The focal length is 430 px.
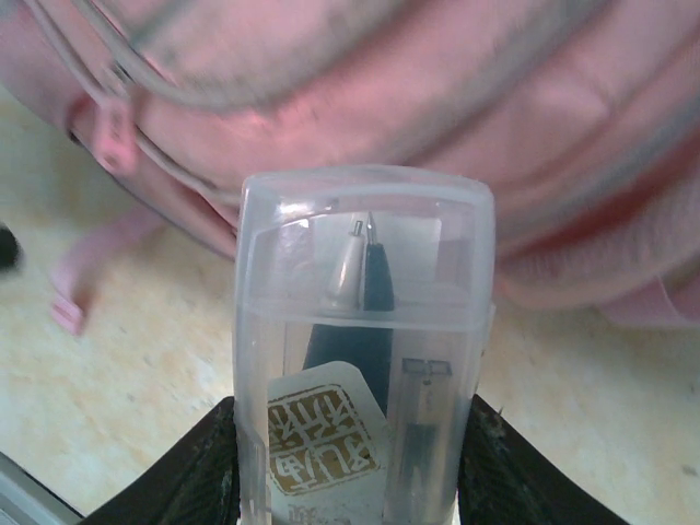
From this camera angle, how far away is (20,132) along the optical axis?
0.282 m

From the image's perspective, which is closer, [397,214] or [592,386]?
[397,214]

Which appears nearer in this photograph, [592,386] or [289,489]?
[289,489]

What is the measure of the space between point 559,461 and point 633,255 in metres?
0.100

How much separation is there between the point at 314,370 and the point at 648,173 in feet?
0.383

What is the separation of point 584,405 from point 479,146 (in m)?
0.122

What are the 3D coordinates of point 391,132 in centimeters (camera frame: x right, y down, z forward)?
(1.2, -3.9, 13.0)

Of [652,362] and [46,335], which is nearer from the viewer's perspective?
[652,362]

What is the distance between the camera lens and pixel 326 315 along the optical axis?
78 millimetres

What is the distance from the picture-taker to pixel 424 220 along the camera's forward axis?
0.080 metres

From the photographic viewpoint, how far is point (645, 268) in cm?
12.9

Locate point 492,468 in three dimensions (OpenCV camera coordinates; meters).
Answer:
(0.024, 0.035, 0.072)

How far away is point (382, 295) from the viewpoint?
0.079 metres

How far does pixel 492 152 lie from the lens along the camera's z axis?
0.132 metres

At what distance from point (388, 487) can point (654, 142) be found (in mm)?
120

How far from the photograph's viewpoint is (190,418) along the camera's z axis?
226 millimetres

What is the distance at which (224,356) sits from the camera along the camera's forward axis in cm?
22.4

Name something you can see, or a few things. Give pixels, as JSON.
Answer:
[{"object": "clear plastic case", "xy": [361, 273]}]
